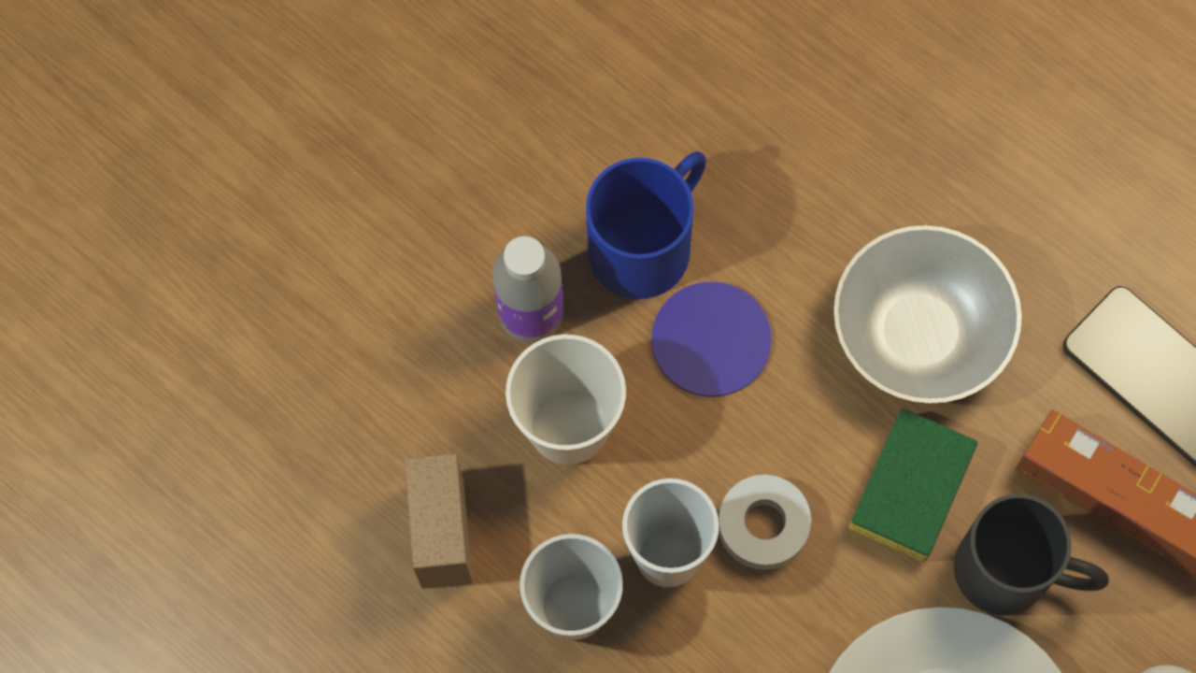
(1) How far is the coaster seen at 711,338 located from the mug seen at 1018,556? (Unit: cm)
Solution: 29
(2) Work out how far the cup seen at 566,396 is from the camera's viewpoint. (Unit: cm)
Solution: 176
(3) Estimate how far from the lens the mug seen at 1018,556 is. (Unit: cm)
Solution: 172
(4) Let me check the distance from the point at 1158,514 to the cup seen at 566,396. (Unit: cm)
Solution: 46
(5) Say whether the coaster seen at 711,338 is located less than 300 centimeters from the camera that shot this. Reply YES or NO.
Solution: YES
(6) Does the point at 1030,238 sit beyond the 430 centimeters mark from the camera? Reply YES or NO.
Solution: NO
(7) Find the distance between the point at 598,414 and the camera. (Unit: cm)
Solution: 176
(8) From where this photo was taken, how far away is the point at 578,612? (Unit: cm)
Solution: 171
